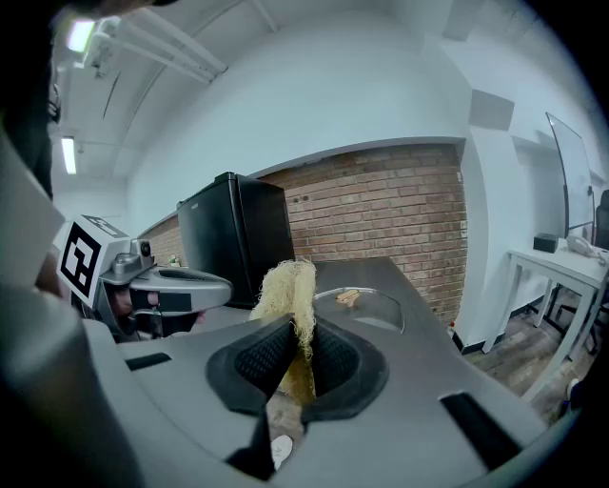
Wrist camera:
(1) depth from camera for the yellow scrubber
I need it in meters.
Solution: Looks like 0.12 m.
